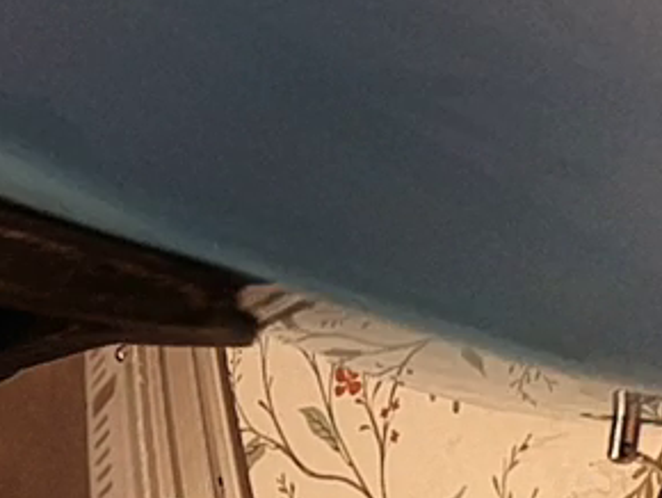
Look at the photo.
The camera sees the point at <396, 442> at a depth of 258 millimeters.
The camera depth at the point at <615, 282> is 96 millimeters.
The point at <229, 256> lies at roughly 79 millimeters from the camera.
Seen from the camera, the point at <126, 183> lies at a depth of 73 millimeters.
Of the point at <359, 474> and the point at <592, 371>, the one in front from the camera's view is the point at <592, 371>.
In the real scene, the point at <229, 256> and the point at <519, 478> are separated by 164 millimeters, point to point.
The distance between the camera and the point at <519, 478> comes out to 214 millimeters.
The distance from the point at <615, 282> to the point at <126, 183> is 61 millimeters.
